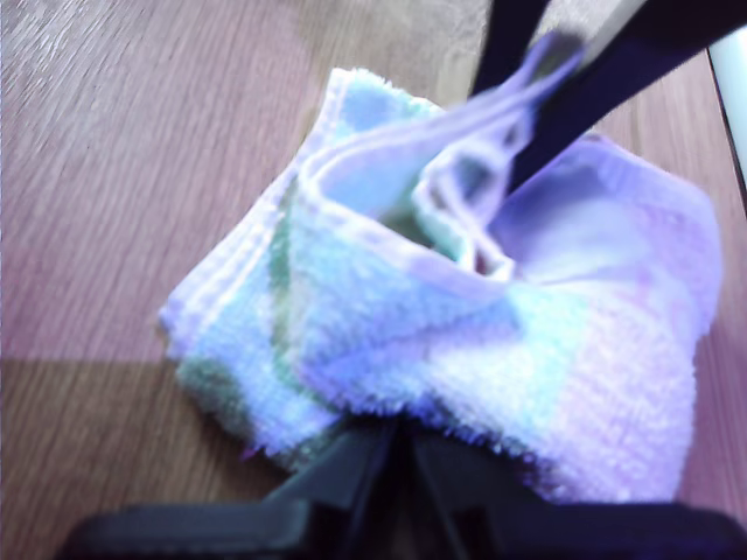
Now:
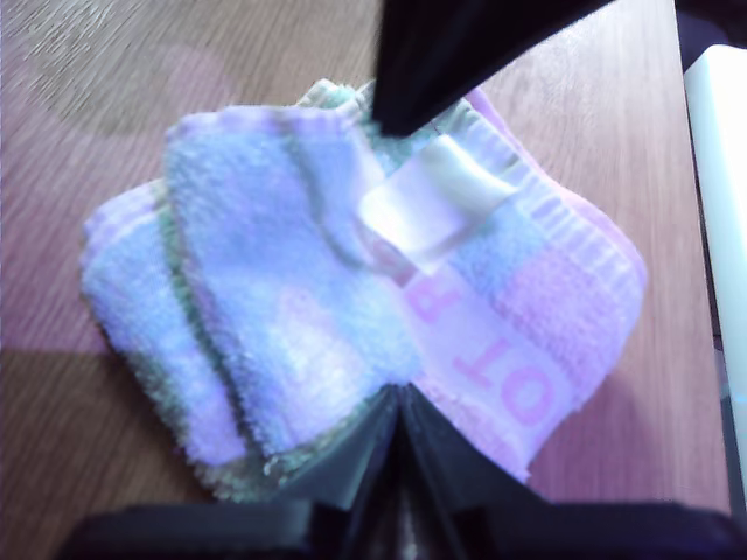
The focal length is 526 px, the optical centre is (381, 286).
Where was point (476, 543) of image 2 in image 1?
on the gripper
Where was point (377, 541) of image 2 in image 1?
on the gripper
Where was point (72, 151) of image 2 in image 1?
[42, 195]
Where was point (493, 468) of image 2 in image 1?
on the gripper
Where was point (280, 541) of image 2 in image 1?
on the gripper
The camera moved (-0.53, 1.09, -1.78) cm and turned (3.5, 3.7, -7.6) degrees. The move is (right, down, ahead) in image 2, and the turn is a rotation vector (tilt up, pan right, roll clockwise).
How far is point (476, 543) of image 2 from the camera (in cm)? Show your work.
Match in image 1: it moves with the camera, so can't triangulate
Depth by eye ≈ 6.2 cm
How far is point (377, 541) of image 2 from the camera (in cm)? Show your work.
Match in image 1: it moves with the camera, so can't triangulate
Depth by eye ≈ 9.8 cm
